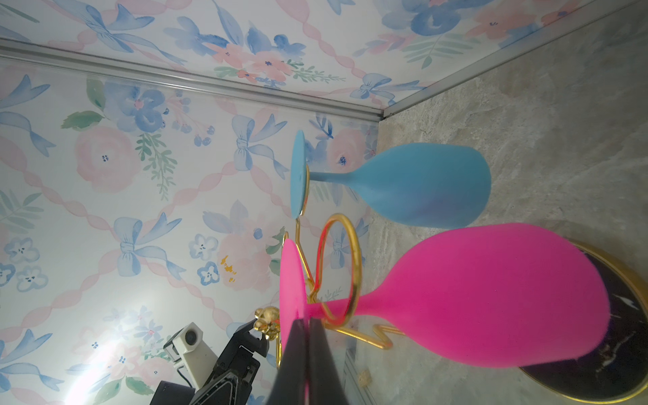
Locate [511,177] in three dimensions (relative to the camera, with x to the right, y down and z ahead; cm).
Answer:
(28.3, -3.3, 31.2)

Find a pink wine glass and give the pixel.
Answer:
(491, 298)

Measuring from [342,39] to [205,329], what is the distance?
739 millimetres

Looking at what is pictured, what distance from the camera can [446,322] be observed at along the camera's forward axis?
0.380 ft

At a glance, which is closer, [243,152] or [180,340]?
[180,340]

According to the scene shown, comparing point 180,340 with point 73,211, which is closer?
point 180,340

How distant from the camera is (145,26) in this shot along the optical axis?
16.09 inches

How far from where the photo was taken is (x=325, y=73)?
504 mm

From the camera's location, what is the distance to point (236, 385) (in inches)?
11.36

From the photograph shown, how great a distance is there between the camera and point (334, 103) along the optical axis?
65.3cm

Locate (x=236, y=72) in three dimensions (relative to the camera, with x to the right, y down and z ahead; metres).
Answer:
(-0.168, -0.293, 0.544)

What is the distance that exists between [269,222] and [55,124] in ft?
1.81

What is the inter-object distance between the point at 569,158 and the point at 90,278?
91.5cm

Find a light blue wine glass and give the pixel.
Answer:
(420, 189)

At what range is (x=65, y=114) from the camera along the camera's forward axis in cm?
54.0

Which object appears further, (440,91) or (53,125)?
(53,125)

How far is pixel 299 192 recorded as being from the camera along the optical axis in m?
0.19

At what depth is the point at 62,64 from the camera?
0.52 metres

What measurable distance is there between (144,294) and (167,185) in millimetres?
273
